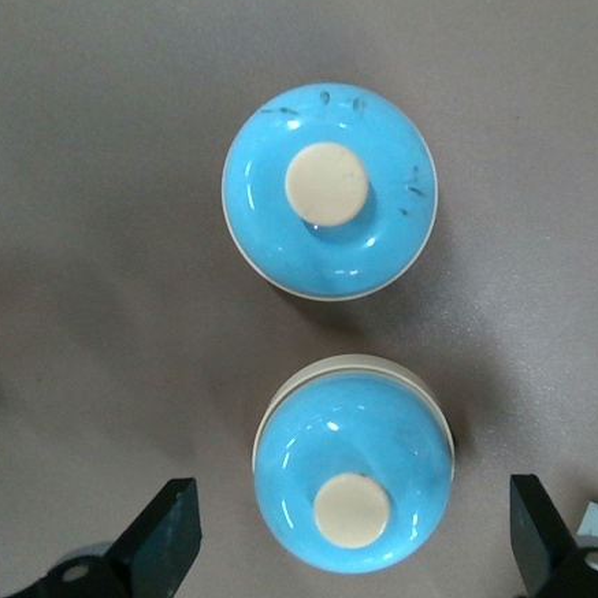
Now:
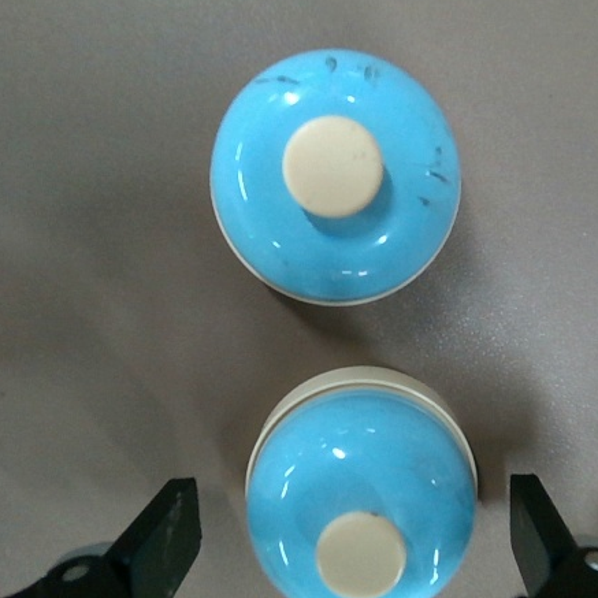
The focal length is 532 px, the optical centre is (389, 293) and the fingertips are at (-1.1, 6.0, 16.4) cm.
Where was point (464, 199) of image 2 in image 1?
[442, 207]
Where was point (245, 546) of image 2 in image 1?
[253, 504]
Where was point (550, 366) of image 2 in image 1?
[519, 353]
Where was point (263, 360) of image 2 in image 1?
[267, 347]
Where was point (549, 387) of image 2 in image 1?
[518, 372]
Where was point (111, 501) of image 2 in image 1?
[133, 472]
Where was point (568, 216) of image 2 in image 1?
[533, 222]
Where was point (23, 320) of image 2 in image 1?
[57, 315]
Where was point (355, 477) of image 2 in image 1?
[347, 445]
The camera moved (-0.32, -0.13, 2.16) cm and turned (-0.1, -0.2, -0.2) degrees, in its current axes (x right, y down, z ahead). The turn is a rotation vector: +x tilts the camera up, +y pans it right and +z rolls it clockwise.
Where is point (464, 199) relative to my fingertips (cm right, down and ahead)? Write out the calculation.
Match in image 1: (442, 207)
Lens distortion: small
Corrected for the turn = (442, 207) rotated by (0.1, 0.2, 0.2) degrees = (444, 206)
Parallax in x = 444 − 464 = -20 px
Pixels from centre = 444 − 389 = 55 px
Depth = (focal length × move right − pixels from centre × move ahead) / parallax = (532 × (-0.32) − 55 × 2.16) / (-20) = (-170.24 − 118.8) / (-20) = -289.04 / (-20) = 14.5 cm
Right of the camera = (x − centre x) × depth / focal length = (464 − 389) × 14.5 / 532 = 2.0 cm
Down from the camera = (y − centre y) × depth / focal length = (199 − 293) × 14.5 / 532 = -2.6 cm
Offset = (right, down, depth) − fingertips = (2.0, -2.6, 14.5) − (-1.1, 6.0, 16.4) = (3.1, -8.6, -1.9) cm
Would closing now pinch that exact spot? no
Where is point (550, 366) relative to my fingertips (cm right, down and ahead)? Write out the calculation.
Match in image 1: (519, 353)
Lens distortion: small
Corrected for the turn = (519, 353) rotated by (0.1, 0.2, 0.2) degrees = (521, 353)
Parallax in x = 521 − 550 = -29 px
Pixels from centre = 521 − 389 = 132 px
Depth = (focal length × move right − pixels from centre × move ahead) / parallax = (532 × (-0.32) − 132 × 2.16) / (-29) = (-170.24 − 285.12) / (-29) = -455.36 / (-29) = 15.7 cm
Right of the camera = (x − centre x) × depth / focal length = (550 − 389) × 15.7 / 532 = 4.8 cm
Down from the camera = (y − centre y) × depth / focal length = (366 − 293) × 15.7 / 532 = 2.2 cm
Offset = (right, down, depth) − fingertips = (4.8, 2.2, 15.7) − (-1.1, 6.0, 16.4) = (5.9, -3.8, -0.7) cm
Would closing now pinch that exact spot? no
